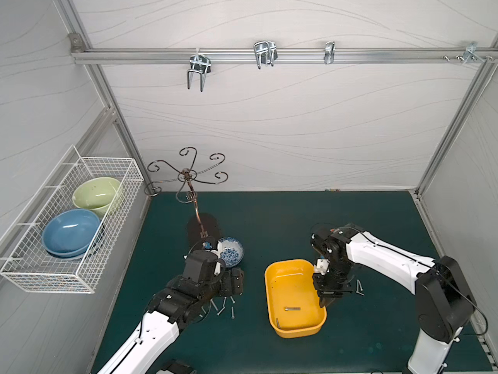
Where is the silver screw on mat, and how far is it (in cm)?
(224, 305), 90.9 cm
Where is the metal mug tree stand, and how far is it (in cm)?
(188, 192), 92.8 cm
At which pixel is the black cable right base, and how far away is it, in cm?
(374, 371), 76.3 cm
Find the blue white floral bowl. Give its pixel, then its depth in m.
(232, 251), 1.028 m
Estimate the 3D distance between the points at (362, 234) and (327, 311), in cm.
28.2
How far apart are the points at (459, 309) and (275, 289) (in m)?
0.55
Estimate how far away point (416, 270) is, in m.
0.52
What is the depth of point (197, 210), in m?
0.94
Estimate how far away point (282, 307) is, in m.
0.90
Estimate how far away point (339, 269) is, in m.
0.73
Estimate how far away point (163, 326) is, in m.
0.51
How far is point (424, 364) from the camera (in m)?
0.61
